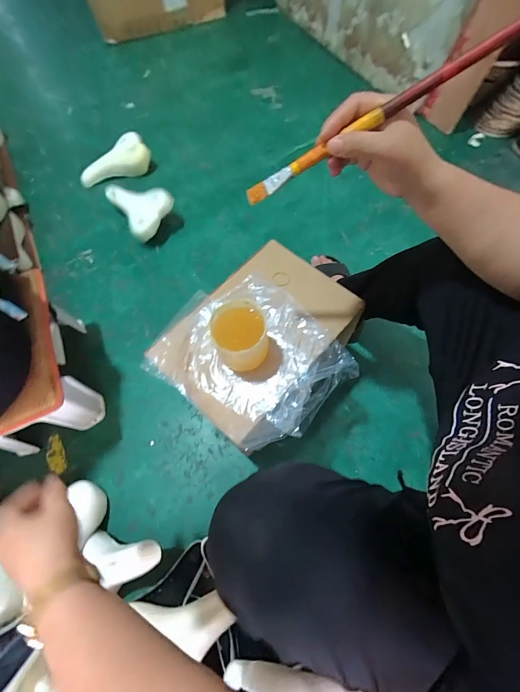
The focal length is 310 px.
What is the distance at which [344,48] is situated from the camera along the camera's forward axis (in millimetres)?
1400

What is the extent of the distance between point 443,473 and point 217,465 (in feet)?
1.86

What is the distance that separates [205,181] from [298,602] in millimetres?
1225

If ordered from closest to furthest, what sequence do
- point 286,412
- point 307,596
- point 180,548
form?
point 307,596
point 286,412
point 180,548

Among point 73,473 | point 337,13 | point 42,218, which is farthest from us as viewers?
point 337,13

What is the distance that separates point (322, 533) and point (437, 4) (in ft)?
5.20

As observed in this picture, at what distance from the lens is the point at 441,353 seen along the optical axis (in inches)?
17.39

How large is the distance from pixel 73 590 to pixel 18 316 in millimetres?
466

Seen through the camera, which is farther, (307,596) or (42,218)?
(42,218)

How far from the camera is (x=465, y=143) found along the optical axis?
1139 mm

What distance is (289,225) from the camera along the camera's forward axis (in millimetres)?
974

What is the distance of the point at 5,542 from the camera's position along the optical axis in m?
0.28

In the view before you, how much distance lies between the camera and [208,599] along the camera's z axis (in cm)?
51.9

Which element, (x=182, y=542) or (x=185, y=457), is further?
(x=185, y=457)

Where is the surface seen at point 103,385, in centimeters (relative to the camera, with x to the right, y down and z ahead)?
(-40.7, 10.2, 80.7)

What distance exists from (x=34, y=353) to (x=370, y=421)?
734 mm

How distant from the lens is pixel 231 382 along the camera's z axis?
54.3 centimetres

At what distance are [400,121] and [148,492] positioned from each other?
30.92 inches

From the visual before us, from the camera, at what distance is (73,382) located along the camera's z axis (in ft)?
2.31

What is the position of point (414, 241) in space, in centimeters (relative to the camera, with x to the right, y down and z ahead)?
(46.1, -31.3, 92.6)

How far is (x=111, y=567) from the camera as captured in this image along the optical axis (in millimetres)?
546

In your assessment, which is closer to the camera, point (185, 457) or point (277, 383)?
point (277, 383)

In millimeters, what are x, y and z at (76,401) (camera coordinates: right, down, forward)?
(-416, 127, 704)
